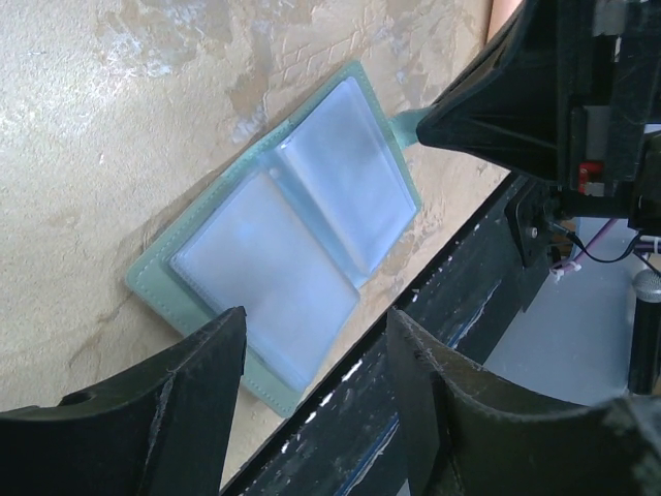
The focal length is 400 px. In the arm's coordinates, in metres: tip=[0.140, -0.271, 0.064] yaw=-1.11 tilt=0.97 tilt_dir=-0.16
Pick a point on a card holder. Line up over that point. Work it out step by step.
Card holder: pixel (300, 222)
Spot straight below the gripper: (262, 300)
Offset right in the picture ≈ 0.024 m
Offset up in the picture ≈ 0.033 m
Picture right, in the arm's axes = (cos(yaw), sin(yaw)) = (cos(-1.11), sin(-1.11)) = (0.445, -0.896)
Picture up, in the arm's axes = (-sin(yaw), cos(yaw)) = (0.896, 0.445)
Move = offset right × picture right + offset up × picture up = 0.024 × (0.445, -0.896) + 0.033 × (0.896, 0.445) = (0.040, -0.007) m
Target = tip + move = (0.140, -0.271) + (0.040, -0.007) = (0.180, -0.278) m
Distance to move = √(0.040² + (-0.007)²) = 0.041 m
Lined up already (within 0.02 m)? 0.041 ≥ 0.02, so no
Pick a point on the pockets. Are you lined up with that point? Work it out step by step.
Pockets: pixel (346, 171)
Spot straight below the gripper: (262, 300)
Offset right in the picture ≈ 0.055 m
Offset up in the picture ≈ 0.060 m
Picture right, in the arm's axes = (cos(yaw), sin(yaw)) = (cos(-1.11), sin(-1.11)) = (0.445, -0.896)
Picture up, in the arm's axes = (-sin(yaw), cos(yaw)) = (0.896, 0.445)
Move = offset right × picture right + offset up × picture up = 0.055 × (0.445, -0.896) + 0.060 × (0.896, 0.445) = (0.078, -0.023) m
Target = tip + move = (0.140, -0.271) + (0.078, -0.023) = (0.218, -0.294) m
Distance to move = √(0.078² + (-0.023)²) = 0.081 m
Lined up (within 0.02 m)? 0.081 ≥ 0.02, so no
